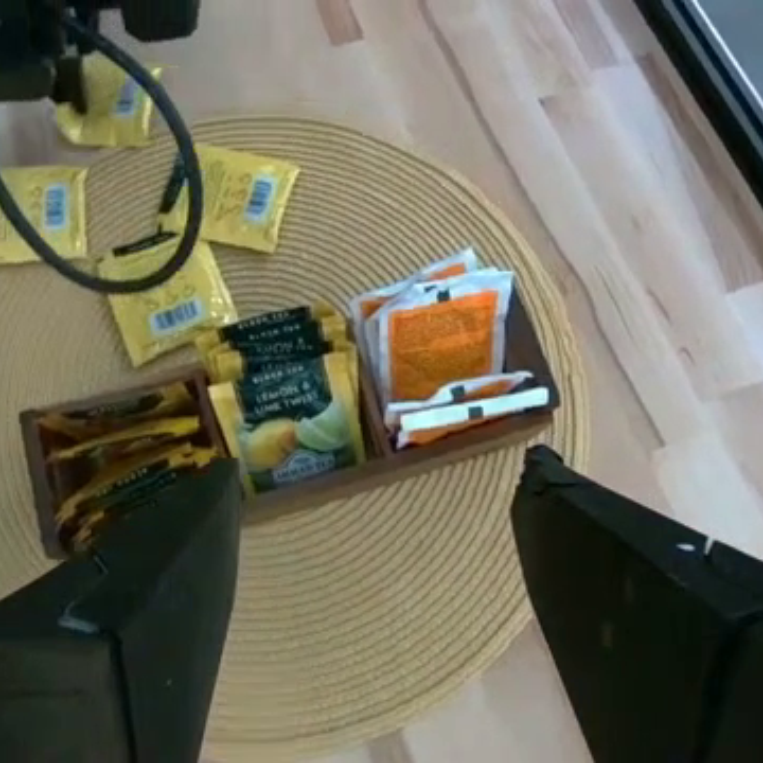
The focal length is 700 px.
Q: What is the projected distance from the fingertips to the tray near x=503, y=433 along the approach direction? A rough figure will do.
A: Looks like 19 cm.
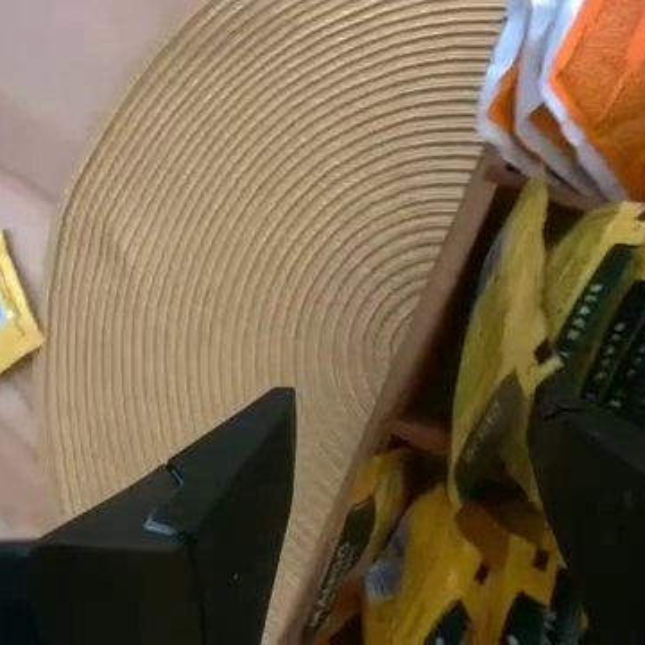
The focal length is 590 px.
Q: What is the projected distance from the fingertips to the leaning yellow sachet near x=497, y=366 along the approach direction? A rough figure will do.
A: Looks like 2 cm.
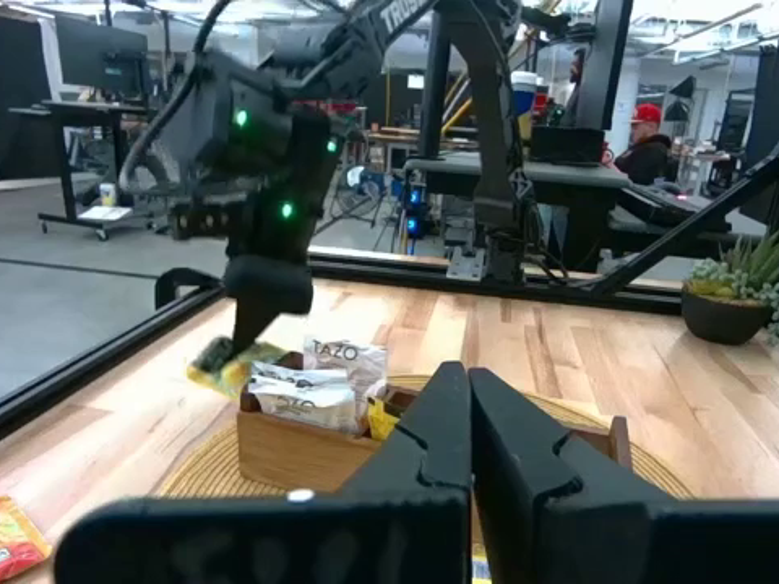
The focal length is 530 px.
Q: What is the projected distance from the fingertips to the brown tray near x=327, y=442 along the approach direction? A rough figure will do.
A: Looks like 23 cm.
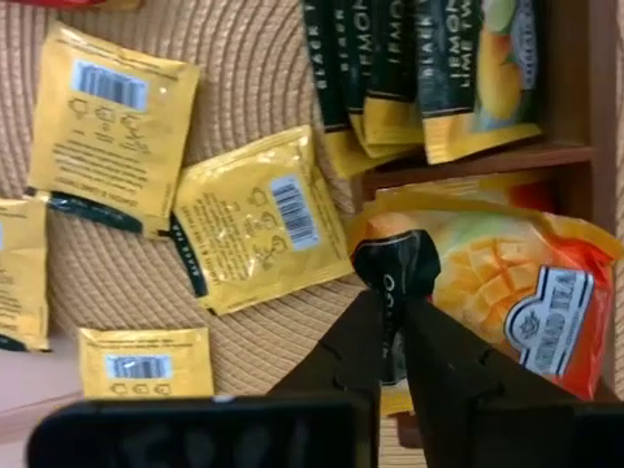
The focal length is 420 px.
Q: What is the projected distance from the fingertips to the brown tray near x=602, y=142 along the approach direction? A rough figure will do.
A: Looks like 3 cm.
